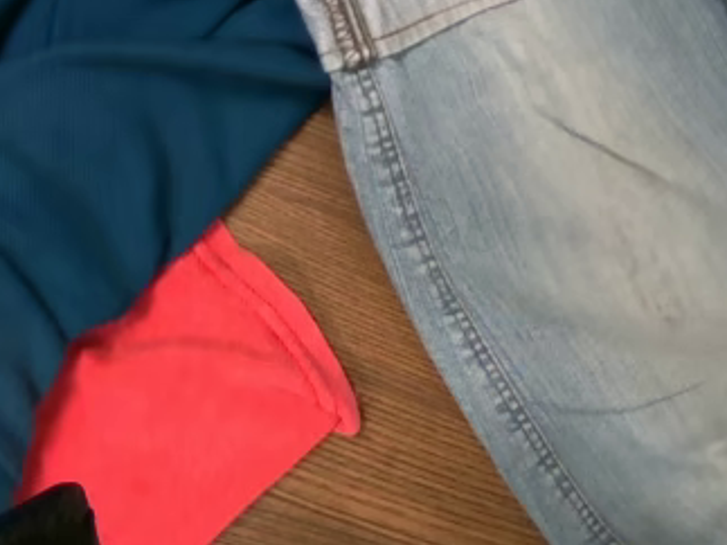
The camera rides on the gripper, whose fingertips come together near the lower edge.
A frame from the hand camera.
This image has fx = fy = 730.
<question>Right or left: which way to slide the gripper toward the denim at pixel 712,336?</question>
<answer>right</answer>
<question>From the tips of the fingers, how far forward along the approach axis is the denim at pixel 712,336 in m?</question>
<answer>The denim at pixel 712,336: 0.199 m.</answer>
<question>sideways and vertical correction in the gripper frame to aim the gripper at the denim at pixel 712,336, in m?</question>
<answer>Shift 0.111 m right and 0.095 m down.</answer>
